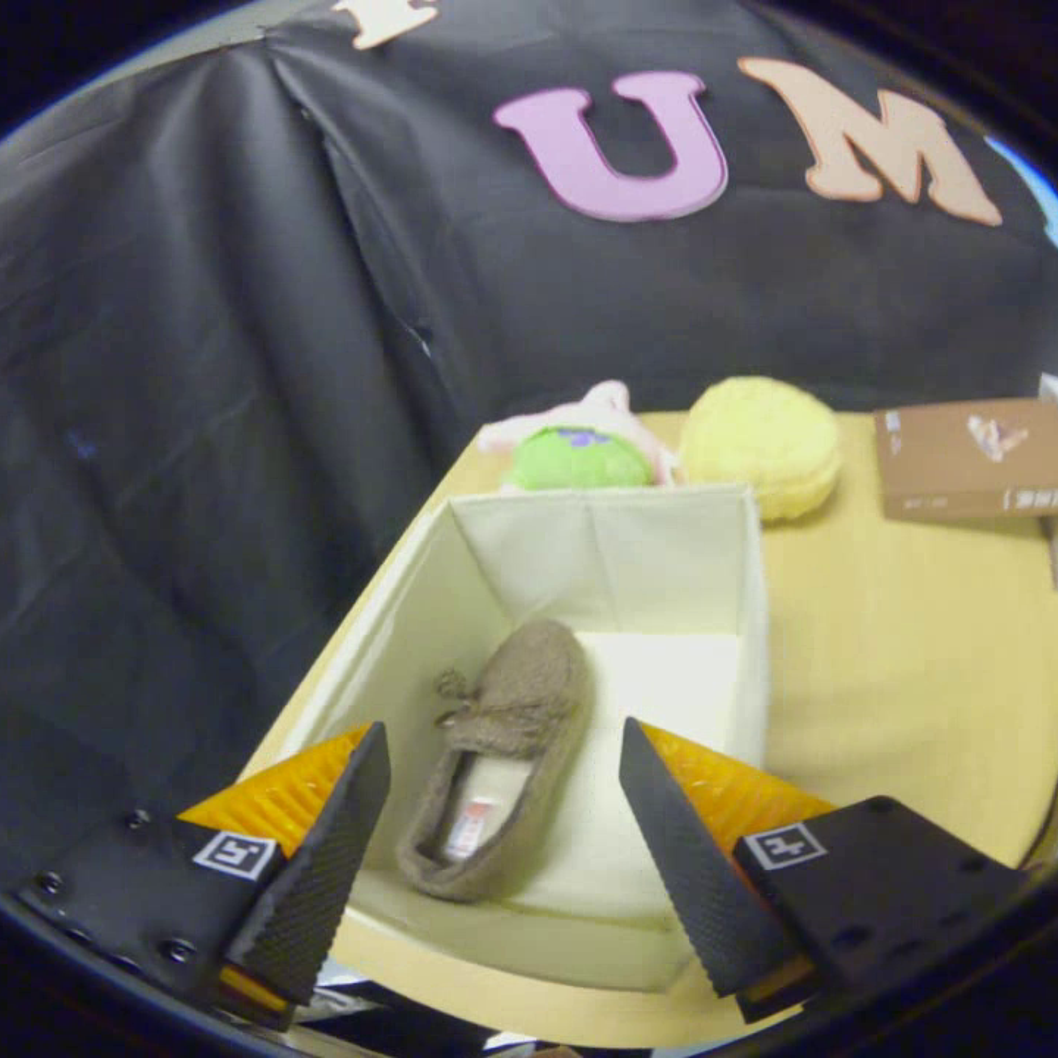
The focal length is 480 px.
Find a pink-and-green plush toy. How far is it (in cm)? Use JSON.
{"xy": [582, 445], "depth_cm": 42.3}
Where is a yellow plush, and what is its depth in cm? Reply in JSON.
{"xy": [758, 428], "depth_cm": 37.3}
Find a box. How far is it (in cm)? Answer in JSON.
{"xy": [628, 563], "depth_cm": 30.1}
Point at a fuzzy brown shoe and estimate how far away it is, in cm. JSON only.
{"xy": [517, 725], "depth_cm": 26.3}
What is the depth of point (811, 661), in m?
0.31
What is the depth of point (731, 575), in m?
0.28
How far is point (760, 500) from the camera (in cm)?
37.4
